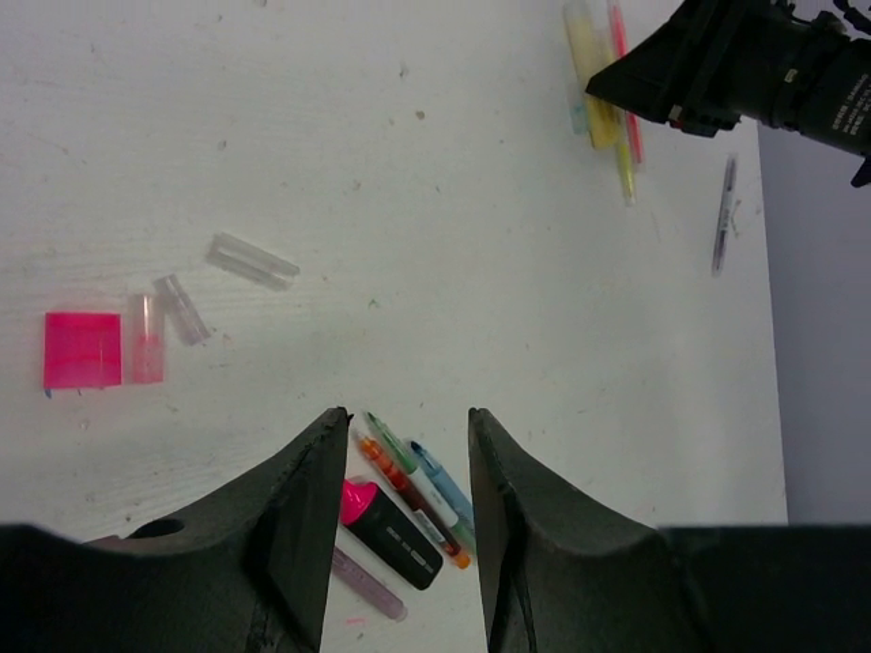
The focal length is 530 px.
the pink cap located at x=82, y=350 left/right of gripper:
Left.
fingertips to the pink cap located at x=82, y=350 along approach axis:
54 mm.
